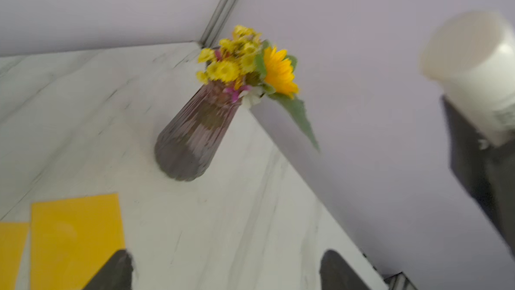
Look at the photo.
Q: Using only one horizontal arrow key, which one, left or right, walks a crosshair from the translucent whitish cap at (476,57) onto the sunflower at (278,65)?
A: left
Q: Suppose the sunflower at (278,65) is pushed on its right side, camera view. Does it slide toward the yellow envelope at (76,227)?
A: yes
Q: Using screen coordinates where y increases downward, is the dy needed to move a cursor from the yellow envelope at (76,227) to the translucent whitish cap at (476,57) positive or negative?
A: negative
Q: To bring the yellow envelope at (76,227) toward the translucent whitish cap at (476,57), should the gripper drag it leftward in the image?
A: no
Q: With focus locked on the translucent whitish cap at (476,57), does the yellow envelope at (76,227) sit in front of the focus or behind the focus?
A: behind the focus
